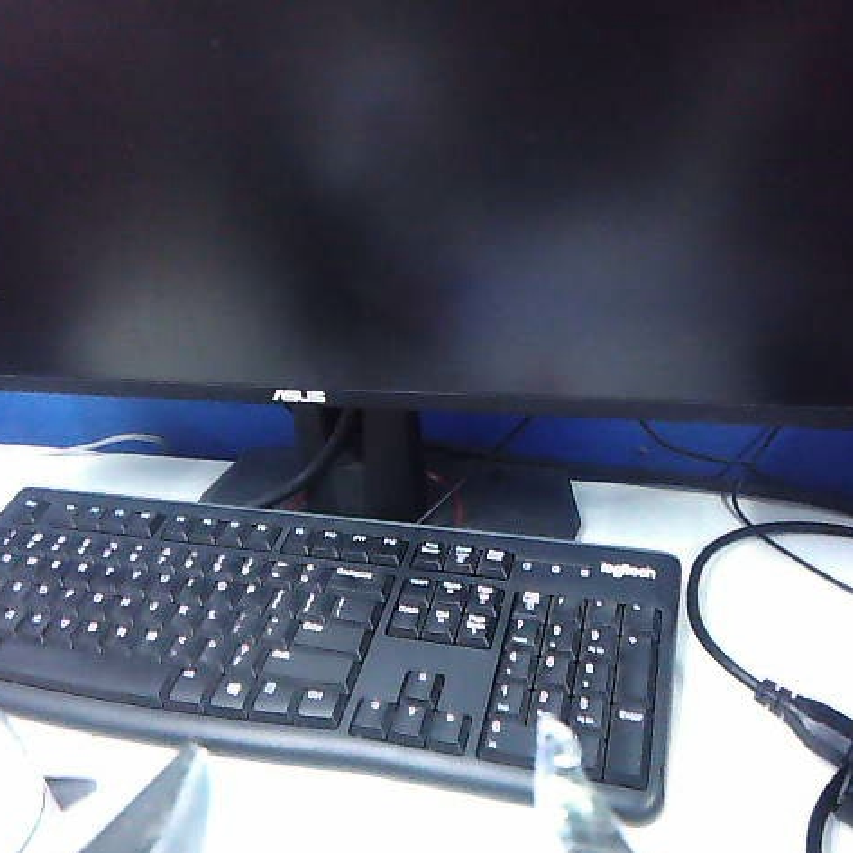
1. Am I to the right of the black keyboard at (x=312, y=623), meaning I should slide left? (Y/N)
Y.
2. you're the gripper. is the large black monitor at (x=401, y=179) less than 70 centimetres from your fingertips? (Y/N)
Y.
3. Where along the depth axis is the black keyboard at (x=312, y=623), counting from the camera? A rough figure will do. Write numbers in words.
Forty-four centimetres.
